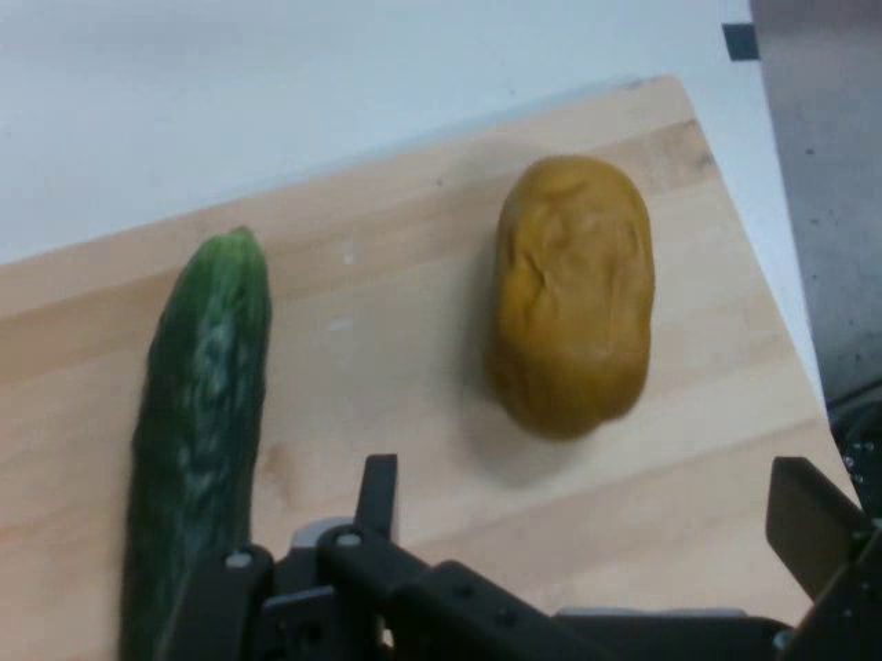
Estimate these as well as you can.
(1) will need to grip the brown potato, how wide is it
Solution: 5.0 centimetres
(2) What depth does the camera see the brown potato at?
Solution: 25.8 centimetres
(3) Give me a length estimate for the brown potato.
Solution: 9.6 centimetres
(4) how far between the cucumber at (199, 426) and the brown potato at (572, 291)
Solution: 12.1 centimetres
